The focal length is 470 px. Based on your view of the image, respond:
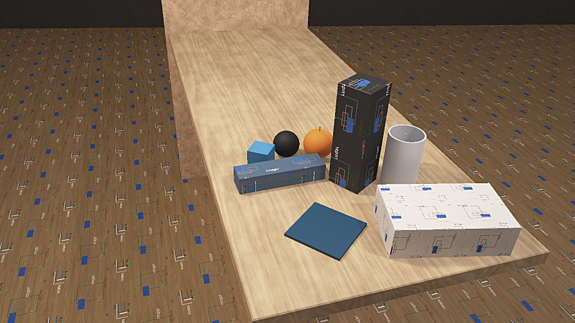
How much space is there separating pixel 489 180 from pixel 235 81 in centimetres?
131.1

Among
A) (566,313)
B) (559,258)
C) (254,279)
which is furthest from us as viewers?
(559,258)

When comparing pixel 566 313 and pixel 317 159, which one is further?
pixel 566 313

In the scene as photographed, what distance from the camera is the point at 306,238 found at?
778 mm

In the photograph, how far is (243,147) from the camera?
1.02 meters

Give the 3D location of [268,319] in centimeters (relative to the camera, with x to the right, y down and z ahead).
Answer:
(-2.7, 22.2, 65.3)

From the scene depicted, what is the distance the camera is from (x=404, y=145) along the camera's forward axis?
845mm

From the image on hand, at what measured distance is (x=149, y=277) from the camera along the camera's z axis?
5.000 ft

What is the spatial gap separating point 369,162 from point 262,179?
0.20m

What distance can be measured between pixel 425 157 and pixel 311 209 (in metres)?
0.32

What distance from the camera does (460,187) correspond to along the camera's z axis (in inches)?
32.16

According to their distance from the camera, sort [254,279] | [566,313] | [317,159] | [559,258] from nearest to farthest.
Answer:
[254,279], [317,159], [566,313], [559,258]

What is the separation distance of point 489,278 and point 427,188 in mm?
942

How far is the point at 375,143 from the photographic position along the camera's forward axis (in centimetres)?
86.4

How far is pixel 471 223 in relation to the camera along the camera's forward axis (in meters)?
0.74

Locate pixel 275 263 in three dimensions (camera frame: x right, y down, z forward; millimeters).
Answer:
(-19, 161, 735)

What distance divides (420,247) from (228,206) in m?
0.34

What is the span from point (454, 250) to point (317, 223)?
0.23 meters

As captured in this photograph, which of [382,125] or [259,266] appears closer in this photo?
[259,266]

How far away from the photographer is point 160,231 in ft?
5.61

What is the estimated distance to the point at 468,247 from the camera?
749 millimetres

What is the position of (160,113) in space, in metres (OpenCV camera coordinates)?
(-0.681, -0.259, 2.486)
